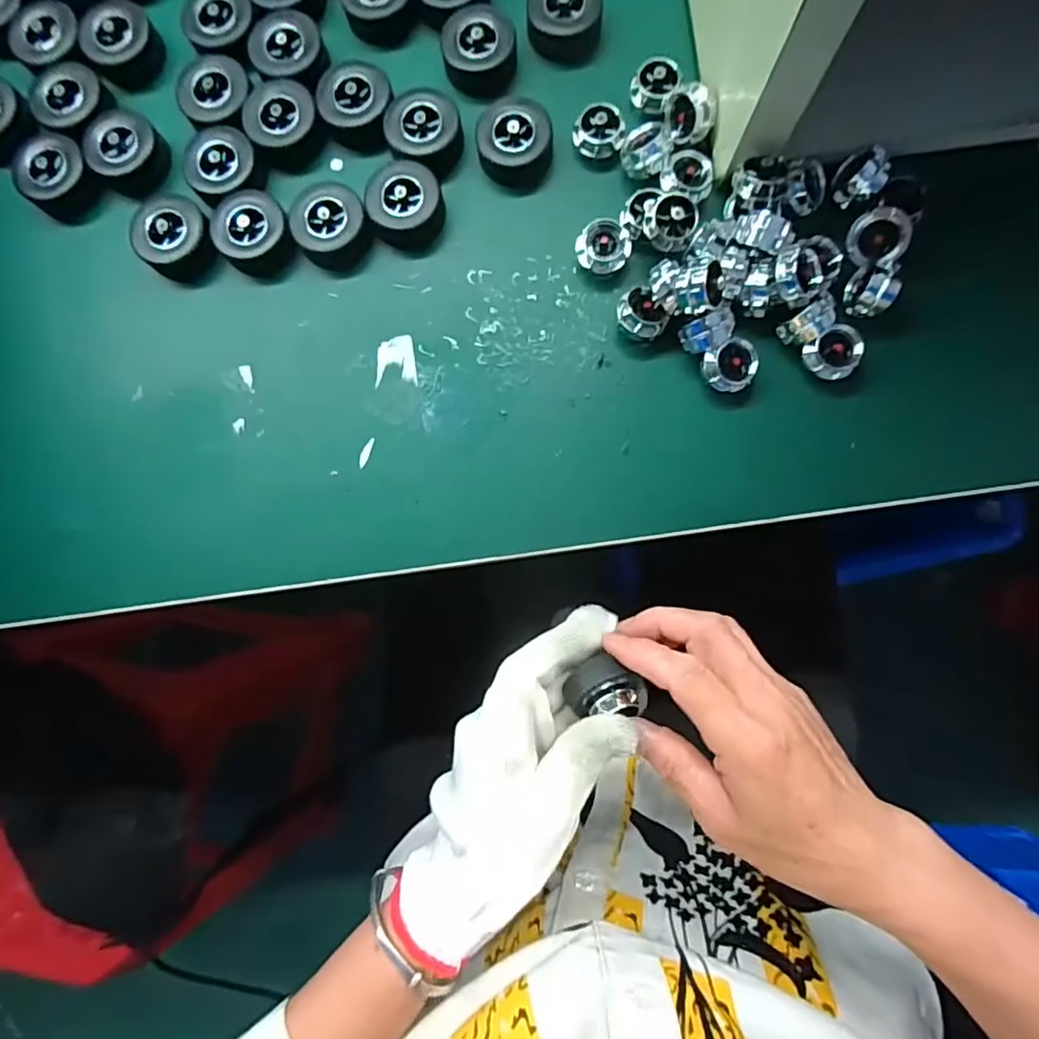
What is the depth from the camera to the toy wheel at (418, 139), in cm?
29.9
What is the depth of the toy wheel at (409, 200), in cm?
29.4
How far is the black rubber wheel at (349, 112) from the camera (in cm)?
30.2
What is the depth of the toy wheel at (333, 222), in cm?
29.4
